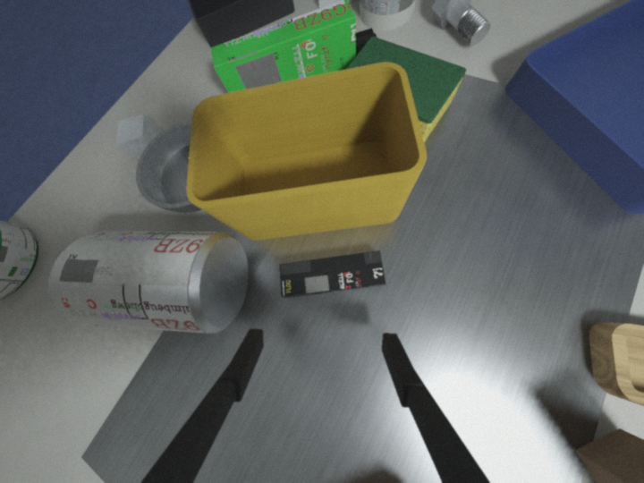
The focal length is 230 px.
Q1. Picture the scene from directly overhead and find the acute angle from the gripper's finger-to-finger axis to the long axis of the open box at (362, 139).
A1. 7 degrees

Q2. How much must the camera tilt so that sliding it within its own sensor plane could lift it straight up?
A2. 73 degrees

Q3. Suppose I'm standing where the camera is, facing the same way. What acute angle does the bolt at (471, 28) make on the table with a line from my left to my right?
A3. 65 degrees

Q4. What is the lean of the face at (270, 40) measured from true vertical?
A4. 89 degrees

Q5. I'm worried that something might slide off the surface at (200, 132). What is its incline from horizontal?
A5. 89 degrees

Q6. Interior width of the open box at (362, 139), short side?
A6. 3.2 inches

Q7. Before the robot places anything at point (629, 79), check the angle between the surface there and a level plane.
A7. 0 degrees

